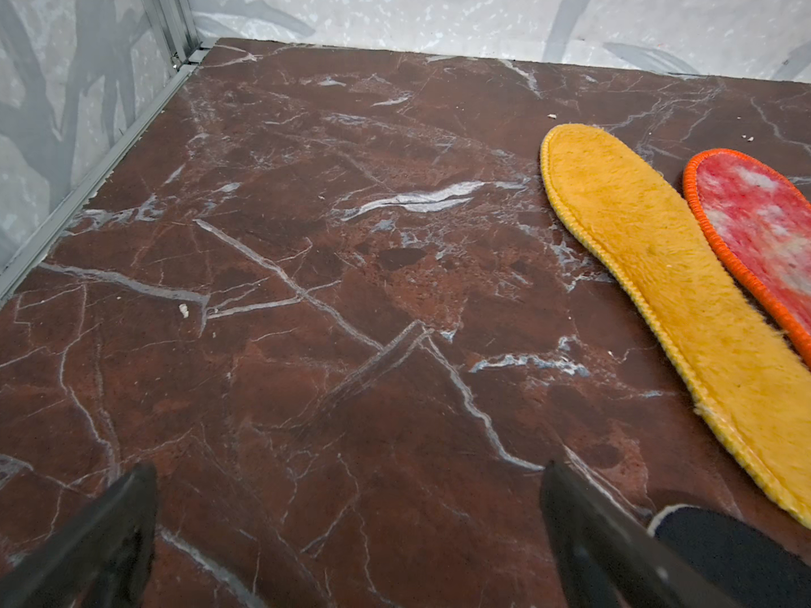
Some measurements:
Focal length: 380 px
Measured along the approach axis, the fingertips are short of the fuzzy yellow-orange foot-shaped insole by 0.05 meters.
